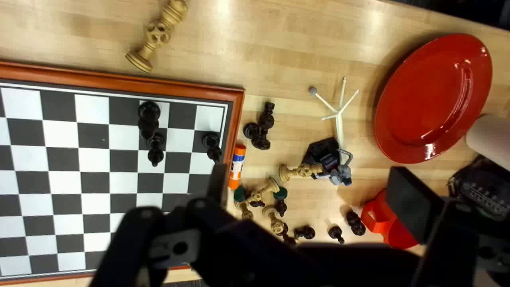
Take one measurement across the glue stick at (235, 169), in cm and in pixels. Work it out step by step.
Actual size: about 8.3 cm
Edge pixels: (232, 189), (241, 144)
Size in pixels = sqrt((241 - 232)^2 + (189 - 144)^2) = 46 px
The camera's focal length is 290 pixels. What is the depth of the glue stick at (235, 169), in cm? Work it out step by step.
Depth = focal length * actual size / size in pixels = 290 * 8.3 / 46 = 52.3 cm
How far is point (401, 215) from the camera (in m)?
0.146
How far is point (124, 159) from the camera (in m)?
0.440
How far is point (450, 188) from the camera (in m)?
0.739
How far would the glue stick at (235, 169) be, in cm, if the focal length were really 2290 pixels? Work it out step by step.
Depth = focal length * actual size / size in pixels = 2290 * 8.3 / 46 = 413.2 cm
